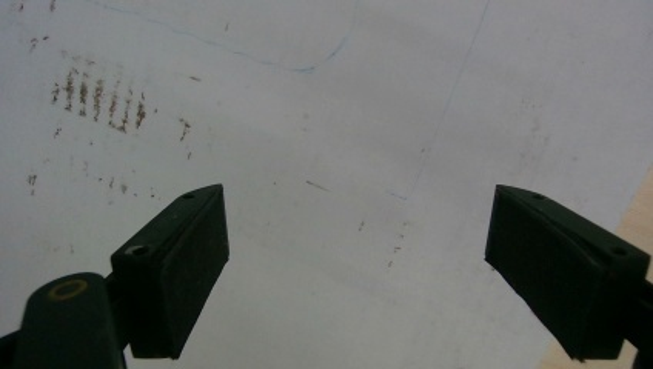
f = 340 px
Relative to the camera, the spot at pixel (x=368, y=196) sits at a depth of 9 inches.
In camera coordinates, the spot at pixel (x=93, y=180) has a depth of 10 inches.
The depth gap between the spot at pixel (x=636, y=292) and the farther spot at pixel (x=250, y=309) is 7 inches.
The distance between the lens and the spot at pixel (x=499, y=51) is 8 inches.
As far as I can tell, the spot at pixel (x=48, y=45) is 9 inches from the camera.
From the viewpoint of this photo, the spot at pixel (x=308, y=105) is 8 inches away.
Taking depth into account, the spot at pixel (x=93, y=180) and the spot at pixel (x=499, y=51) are 11 inches apart.
